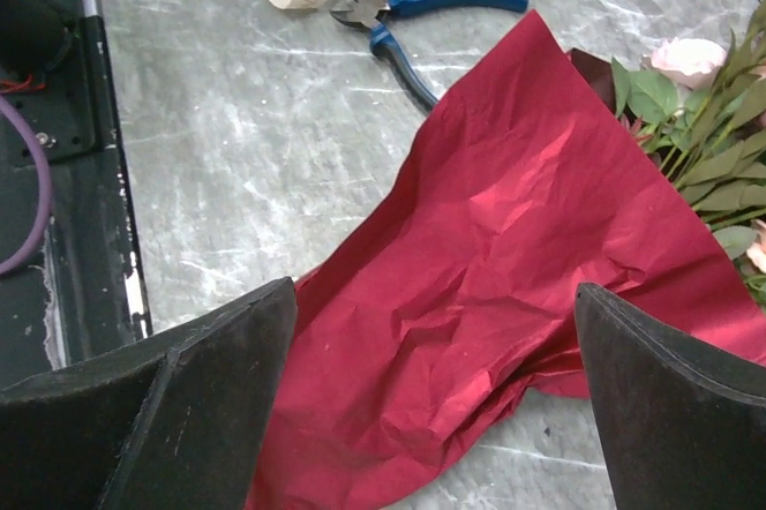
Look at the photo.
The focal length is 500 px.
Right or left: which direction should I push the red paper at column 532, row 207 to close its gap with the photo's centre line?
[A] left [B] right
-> A
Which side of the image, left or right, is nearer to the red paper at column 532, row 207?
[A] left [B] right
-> B
